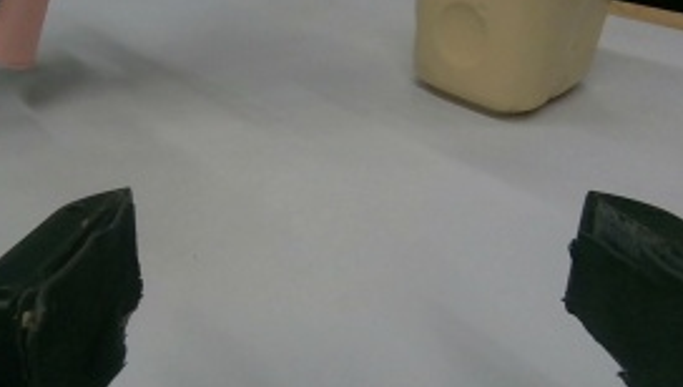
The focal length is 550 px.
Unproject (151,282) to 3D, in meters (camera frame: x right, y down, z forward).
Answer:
(-0.074, 0.035, 0.207)

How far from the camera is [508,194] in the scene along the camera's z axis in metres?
0.248

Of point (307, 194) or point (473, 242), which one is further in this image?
point (307, 194)

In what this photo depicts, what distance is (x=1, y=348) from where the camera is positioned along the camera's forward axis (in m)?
0.059

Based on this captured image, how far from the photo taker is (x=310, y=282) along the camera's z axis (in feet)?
0.679

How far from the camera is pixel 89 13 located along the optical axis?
1.511ft

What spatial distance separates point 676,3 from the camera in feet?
5.224

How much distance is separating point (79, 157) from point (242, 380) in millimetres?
171

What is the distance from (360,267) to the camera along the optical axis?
0.699 ft

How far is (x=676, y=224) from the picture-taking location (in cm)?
8.2

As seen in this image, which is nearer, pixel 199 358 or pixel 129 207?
pixel 129 207

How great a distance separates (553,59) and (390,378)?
7.43 inches

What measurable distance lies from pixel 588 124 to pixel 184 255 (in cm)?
21.6

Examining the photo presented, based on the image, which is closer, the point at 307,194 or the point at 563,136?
the point at 307,194

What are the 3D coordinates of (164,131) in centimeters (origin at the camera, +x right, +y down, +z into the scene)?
(-9.9, -3.4, 29.8)

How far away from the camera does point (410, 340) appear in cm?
18.6

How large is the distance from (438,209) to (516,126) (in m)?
0.085

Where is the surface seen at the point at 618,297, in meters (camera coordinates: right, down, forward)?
(0.041, 0.016, 0.085)

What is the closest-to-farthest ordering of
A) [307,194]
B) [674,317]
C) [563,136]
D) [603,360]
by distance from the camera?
[674,317] < [603,360] < [307,194] < [563,136]

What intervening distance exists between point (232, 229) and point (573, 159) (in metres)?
0.165

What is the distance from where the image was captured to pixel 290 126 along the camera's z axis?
30.0 cm

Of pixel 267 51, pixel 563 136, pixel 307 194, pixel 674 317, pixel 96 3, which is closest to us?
pixel 674 317

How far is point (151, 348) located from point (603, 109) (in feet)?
0.859
